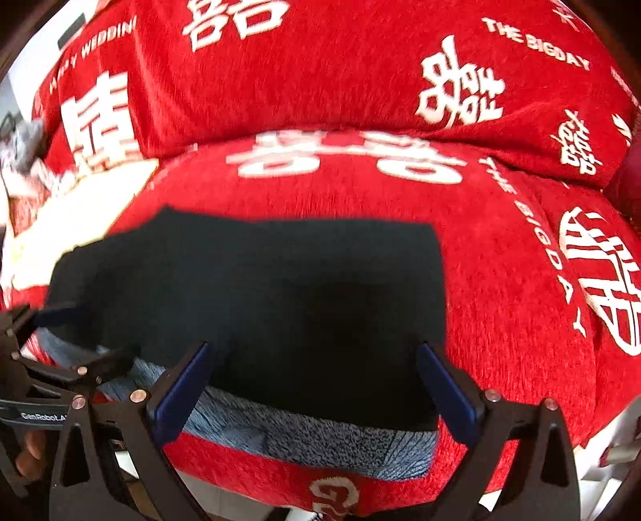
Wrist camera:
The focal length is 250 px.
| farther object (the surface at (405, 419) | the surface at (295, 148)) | The surface at (295, 148) |
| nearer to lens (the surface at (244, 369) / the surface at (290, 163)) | The surface at (244, 369) |
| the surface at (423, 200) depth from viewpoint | 246 mm |
